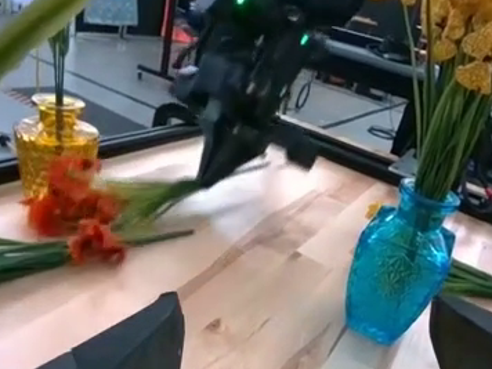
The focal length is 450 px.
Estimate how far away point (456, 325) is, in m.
0.094
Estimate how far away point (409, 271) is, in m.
0.333
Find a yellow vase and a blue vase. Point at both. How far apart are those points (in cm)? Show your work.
Yellow vase: at (42, 141), depth ≈ 38.9 cm
Blue vase: at (401, 259), depth ≈ 33.0 cm
Gap across the image ≈ 31.2 cm
Depth gap = 38.9 − 33.0 = 5.9 cm
Distance = √(gap across the image² + depth gap²) = √(31.2² + 5.9²) = 31.8 cm
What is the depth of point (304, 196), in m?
0.604
